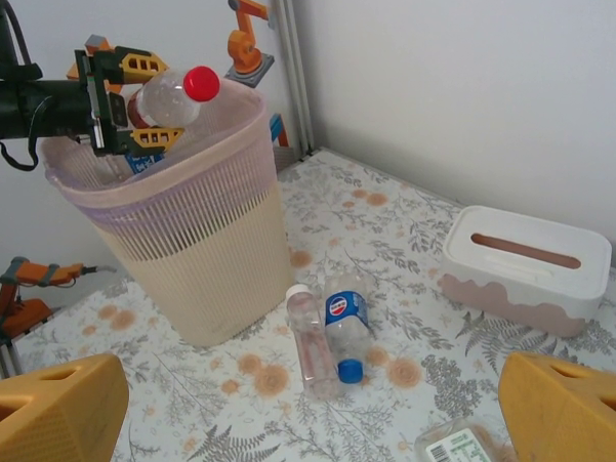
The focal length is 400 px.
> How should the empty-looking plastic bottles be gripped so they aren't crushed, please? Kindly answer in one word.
Gently
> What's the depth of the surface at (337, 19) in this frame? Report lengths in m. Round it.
0.78 metres
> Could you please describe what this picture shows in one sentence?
A robot gripper holds a bottle over a basket on a floral-patterned surface, with two more bottles, a tissue box and a small clear package with a barcode label nearby.
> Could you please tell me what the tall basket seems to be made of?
It seems to be made of plastic.
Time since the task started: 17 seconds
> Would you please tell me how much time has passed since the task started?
17 seconds
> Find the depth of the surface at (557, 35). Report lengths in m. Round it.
0.51 metres
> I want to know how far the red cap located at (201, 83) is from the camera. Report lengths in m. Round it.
0.38 metres
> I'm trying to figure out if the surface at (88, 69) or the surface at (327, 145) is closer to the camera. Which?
the surface at (88, 69)
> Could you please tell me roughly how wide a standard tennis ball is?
A standard tennis ball is about 6.7 centimetres in diameter.
